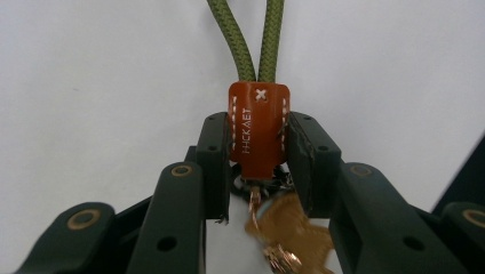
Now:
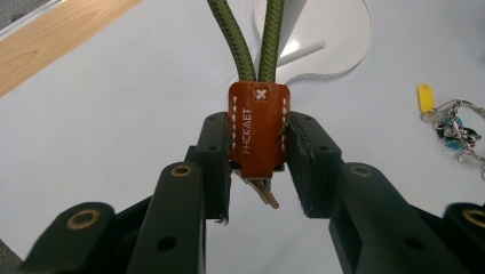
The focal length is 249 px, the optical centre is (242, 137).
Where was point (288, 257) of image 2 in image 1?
[164, 114]
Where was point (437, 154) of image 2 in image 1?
out of view
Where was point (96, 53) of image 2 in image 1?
out of view
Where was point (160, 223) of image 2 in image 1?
on the gripper
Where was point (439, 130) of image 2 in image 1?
out of view
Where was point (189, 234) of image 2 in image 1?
on the gripper
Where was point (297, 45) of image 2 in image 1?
out of view
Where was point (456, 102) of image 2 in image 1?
out of view
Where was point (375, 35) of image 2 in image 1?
out of view
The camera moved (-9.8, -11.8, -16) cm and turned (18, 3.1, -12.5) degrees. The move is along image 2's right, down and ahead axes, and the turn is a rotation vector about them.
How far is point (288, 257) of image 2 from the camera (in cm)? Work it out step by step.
Same point in image 1: (164, 114)
Lens distortion: small
With the camera's turn undone = (164, 114) rotated by (-18, -3.1, 12.5) degrees = (146, 174)
Disparity in x = 146 - 288 = -142 px
Pixels from centre = 146 - 242 = -96 px
Depth = (focal length · move right - pixels from centre · move ahead) / disparity = (249 · (-9.8) - (-96) · (-16)) / (-142) = (-2440.2 - 1536) / (-142) = -3976.2 / (-142) = 28.0 cm
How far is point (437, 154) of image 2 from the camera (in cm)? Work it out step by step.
Same point in image 1: out of view, so can't triangulate
Depth ≈ 33.0 cm
